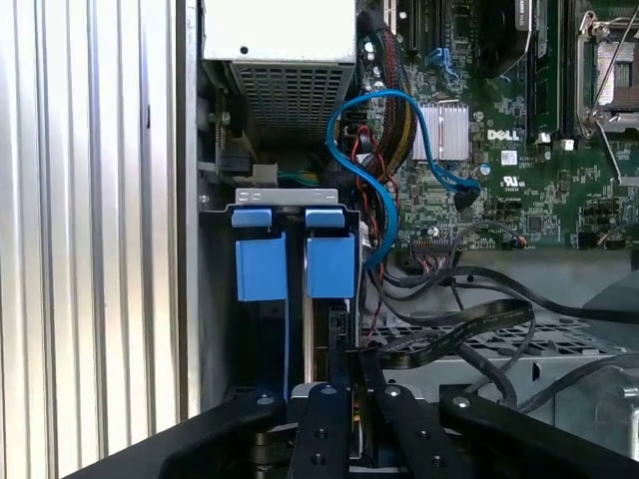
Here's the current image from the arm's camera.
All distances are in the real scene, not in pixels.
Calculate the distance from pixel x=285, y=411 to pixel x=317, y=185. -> 165 millimeters
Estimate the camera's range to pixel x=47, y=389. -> 306 millimeters
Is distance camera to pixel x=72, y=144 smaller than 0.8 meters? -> yes
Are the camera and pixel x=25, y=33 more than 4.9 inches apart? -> yes
